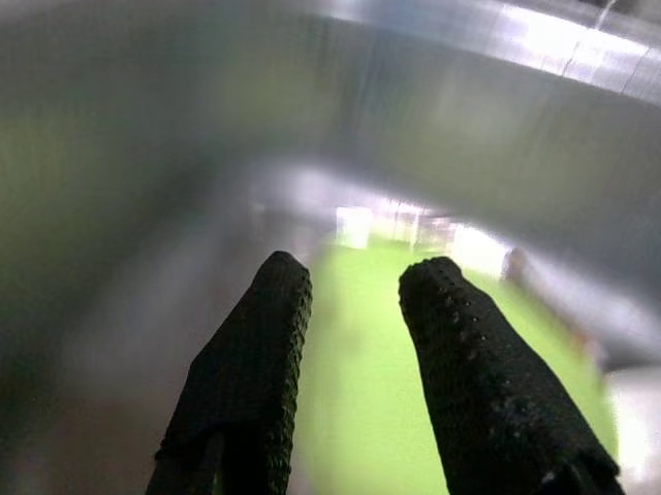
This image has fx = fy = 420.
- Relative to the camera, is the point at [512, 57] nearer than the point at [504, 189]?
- yep
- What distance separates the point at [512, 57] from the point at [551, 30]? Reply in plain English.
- Close to 24mm.
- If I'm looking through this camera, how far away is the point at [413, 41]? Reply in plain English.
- 265mm from the camera.
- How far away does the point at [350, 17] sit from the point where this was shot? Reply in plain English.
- Around 261mm.
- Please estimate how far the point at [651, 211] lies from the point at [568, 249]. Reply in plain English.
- Best guess: 61mm.
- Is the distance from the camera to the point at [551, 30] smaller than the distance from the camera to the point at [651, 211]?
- yep
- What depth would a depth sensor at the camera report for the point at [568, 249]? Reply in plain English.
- I'd estimate 332mm.
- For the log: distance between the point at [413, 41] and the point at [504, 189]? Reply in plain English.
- Just about 131mm.
